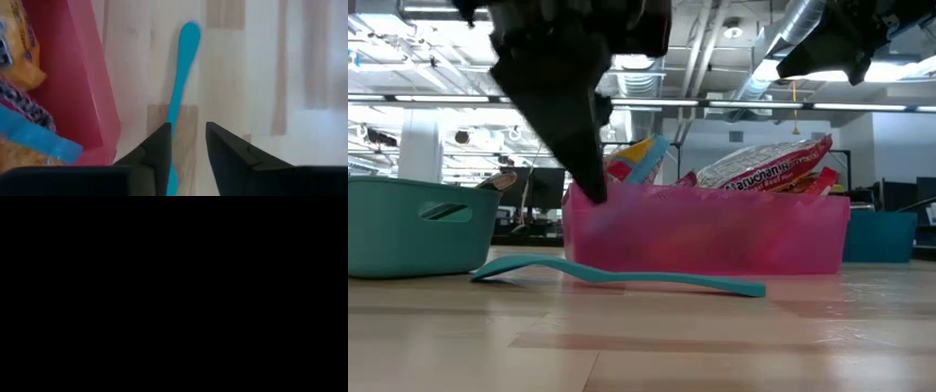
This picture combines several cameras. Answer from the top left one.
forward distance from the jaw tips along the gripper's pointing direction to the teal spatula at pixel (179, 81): 60 millimetres
